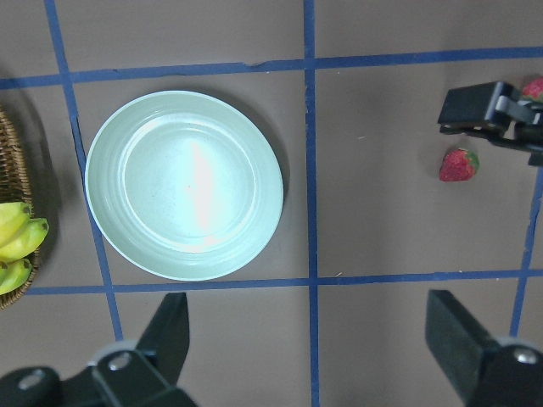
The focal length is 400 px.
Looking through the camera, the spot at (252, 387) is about 51.0 centimetres away.
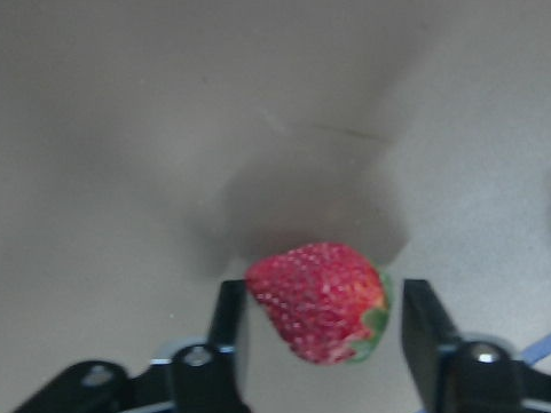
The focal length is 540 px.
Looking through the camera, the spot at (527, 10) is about 11.4 centimetres away.
